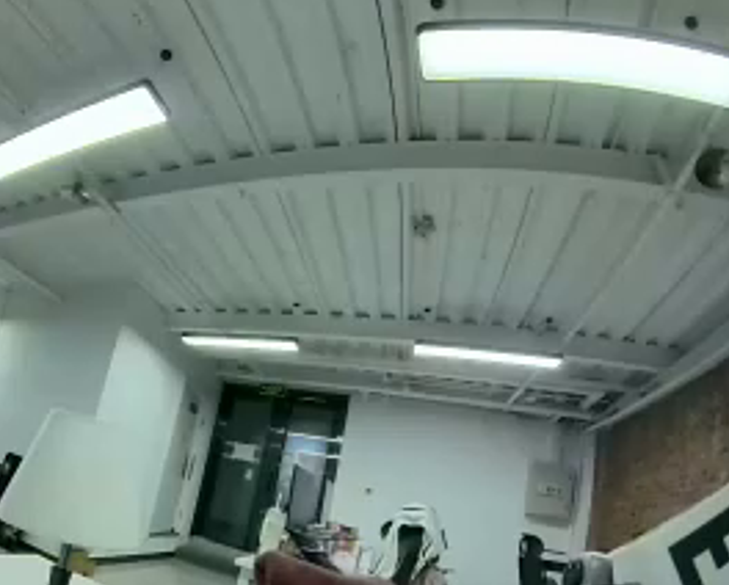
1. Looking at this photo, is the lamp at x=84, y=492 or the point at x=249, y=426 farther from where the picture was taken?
the point at x=249, y=426
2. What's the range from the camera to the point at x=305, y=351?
approximately 4.699 m
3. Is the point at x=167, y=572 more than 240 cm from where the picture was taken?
yes
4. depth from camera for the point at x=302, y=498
approximately 2.344 m
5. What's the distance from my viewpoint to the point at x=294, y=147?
approximately 2.385 m
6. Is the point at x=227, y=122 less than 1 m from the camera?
no
